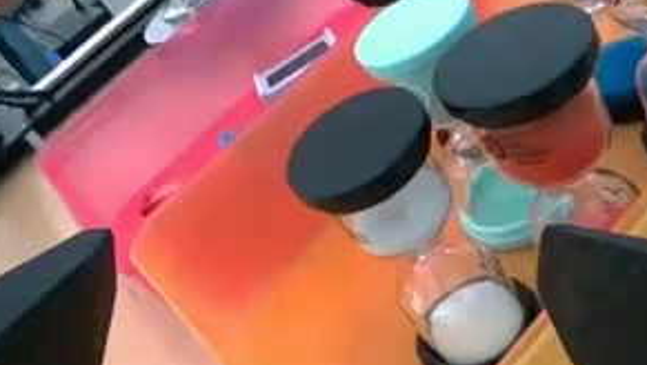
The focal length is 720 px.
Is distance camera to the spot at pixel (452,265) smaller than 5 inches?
no

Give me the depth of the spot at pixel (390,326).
Its depth is about 297 millimeters.

